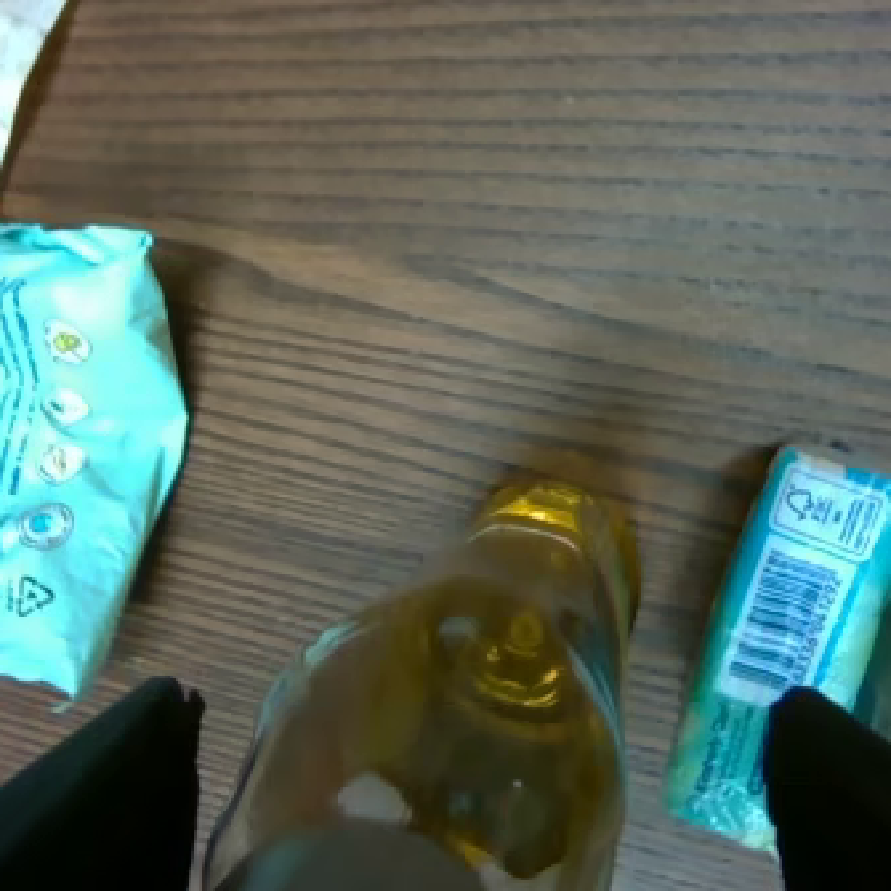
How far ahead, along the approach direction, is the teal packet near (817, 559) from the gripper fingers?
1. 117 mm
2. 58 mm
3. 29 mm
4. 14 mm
2. 58 mm

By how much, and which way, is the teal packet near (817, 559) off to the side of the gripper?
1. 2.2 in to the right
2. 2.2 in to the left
1. 2.2 in to the right

